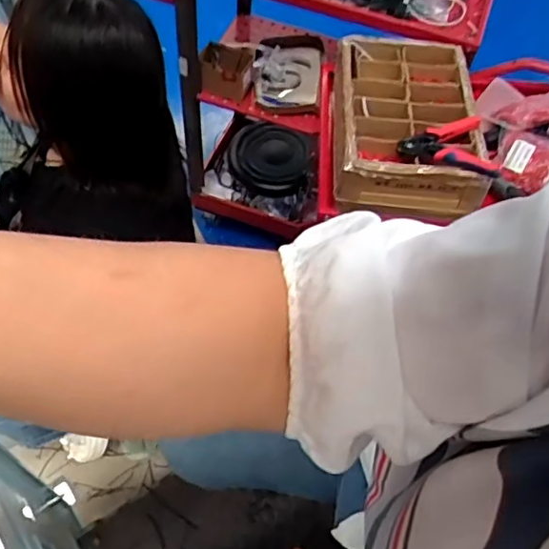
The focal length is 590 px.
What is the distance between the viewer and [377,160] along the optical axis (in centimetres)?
99.8

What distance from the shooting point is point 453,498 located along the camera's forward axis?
10.10 inches

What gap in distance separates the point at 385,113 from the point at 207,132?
60.40 inches

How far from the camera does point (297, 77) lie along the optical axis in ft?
5.69

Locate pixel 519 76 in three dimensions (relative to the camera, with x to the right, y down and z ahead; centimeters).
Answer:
(54.8, -44.2, 132.0)

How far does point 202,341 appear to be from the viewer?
0.22 meters

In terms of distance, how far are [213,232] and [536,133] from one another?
3.756 ft

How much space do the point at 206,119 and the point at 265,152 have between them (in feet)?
1.85

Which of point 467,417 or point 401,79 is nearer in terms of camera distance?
point 467,417

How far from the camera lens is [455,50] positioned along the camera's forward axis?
4.071 ft

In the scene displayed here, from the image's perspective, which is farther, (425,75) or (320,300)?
(425,75)

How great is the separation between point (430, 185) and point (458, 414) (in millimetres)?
811

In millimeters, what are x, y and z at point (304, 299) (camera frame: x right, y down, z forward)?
(12, 10, 245)

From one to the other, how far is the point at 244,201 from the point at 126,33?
4.308 ft

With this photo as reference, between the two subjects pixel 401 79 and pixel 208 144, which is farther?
pixel 208 144

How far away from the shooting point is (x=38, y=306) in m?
0.18

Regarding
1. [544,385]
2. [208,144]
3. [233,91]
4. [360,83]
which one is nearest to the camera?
[544,385]

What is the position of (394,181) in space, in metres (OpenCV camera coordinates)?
(0.203, -0.158, 1.005)

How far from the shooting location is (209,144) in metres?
2.57

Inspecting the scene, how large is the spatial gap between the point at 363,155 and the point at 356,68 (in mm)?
265

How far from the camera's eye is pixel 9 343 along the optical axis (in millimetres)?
171

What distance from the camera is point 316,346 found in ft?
0.78

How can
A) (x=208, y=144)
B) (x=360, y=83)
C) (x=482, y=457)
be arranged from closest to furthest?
(x=482, y=457) < (x=360, y=83) < (x=208, y=144)
